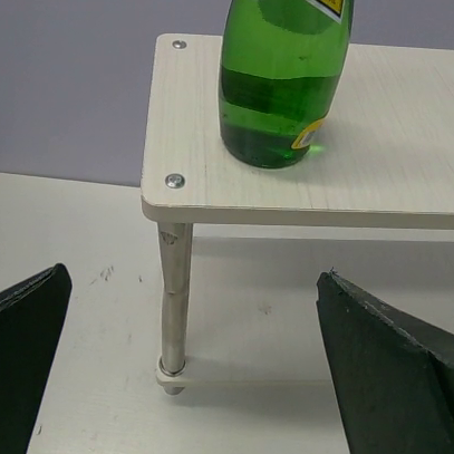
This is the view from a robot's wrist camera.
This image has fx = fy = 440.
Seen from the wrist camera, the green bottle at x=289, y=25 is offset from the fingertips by 4.2 cm right.
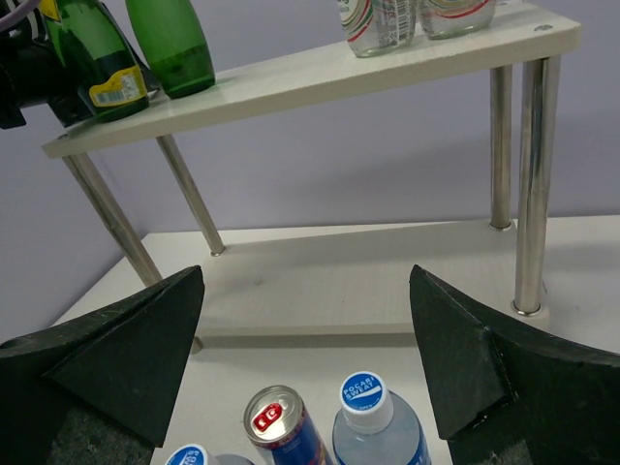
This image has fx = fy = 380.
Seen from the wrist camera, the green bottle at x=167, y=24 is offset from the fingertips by 15.0 cm left.
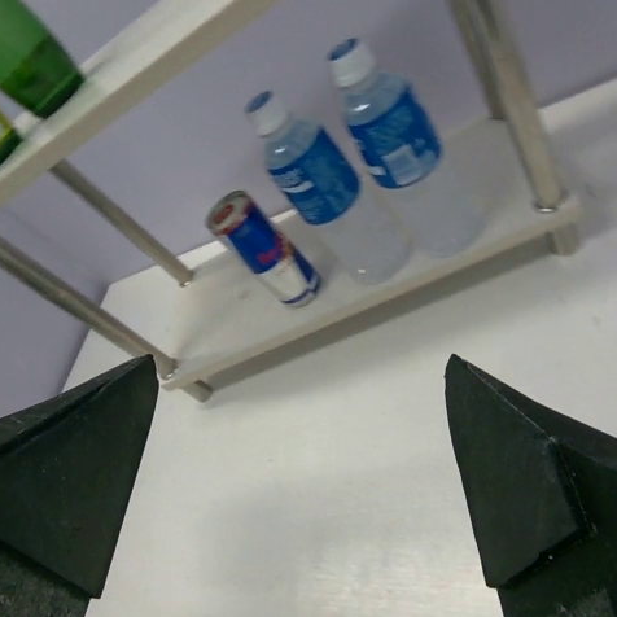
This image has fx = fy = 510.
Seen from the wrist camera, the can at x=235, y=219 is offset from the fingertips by 7.3 cm left.
